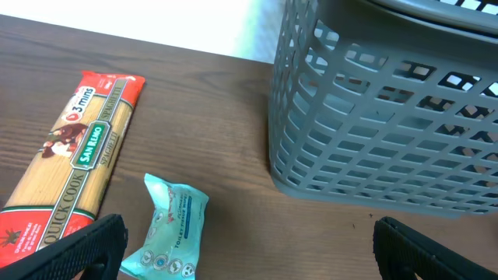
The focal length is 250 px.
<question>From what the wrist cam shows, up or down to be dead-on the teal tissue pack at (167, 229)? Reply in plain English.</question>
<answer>In the wrist camera frame, the gripper points at the teal tissue pack at (167, 229) by going down.</answer>
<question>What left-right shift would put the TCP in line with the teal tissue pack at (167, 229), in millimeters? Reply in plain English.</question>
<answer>The sideways correction needed to align the end effector with the teal tissue pack at (167, 229) is 82 mm to the left.</answer>
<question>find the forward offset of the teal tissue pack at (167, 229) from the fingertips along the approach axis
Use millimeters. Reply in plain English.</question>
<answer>The remaining forward travel before the fingers are even with the teal tissue pack at (167, 229) is 114 mm.</answer>
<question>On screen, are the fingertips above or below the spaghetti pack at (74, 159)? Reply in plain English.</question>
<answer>The fingertips appear below the spaghetti pack at (74, 159) in the image.</answer>
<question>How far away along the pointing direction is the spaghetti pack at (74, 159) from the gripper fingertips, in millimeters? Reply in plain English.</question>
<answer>Counting only the direction the gripper points, the spaghetti pack at (74, 159) is ahead of the jaw tips by 186 mm.</answer>
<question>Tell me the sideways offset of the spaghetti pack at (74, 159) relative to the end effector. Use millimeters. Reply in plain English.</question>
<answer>To line the gripper up with the spaghetti pack at (74, 159), it needs to move 209 mm to the left.</answer>
